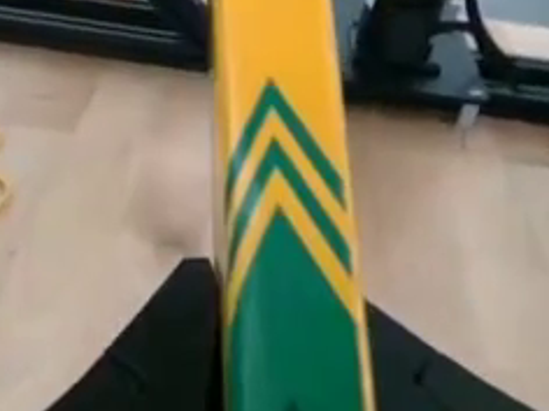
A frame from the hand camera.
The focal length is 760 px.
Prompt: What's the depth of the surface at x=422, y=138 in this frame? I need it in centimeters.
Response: 53.4cm.

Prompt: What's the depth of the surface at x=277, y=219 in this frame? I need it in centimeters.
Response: 5.7cm.

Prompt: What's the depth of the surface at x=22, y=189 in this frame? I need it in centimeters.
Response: 41.7cm.

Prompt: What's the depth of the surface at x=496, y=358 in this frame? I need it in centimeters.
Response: 37.8cm.

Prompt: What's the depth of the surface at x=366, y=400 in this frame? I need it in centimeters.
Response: 5.5cm.

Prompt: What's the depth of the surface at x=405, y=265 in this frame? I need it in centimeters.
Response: 42.0cm.

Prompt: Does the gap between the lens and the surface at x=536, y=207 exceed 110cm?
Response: No.

